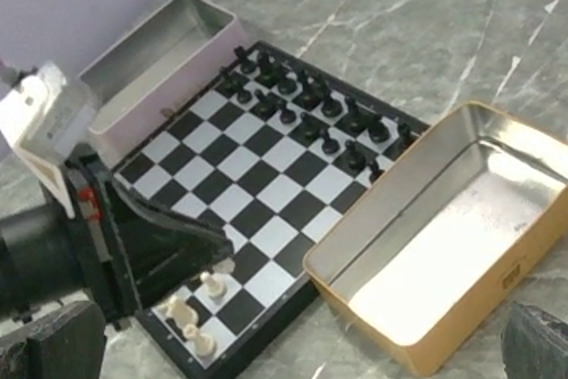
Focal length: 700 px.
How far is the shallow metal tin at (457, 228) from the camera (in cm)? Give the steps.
Real size ≈ 13.0 cm
Edges: (390, 166), (515, 282)
Size in the image = √((515 - 390)² + (282 - 166)²) = 171 px
Distance from the camera = focal length · real size / size in the image = 700 · 13.0 / 171 = 53.2 cm
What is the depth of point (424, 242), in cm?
53.5
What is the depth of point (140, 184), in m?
0.663
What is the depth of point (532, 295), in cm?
48.4
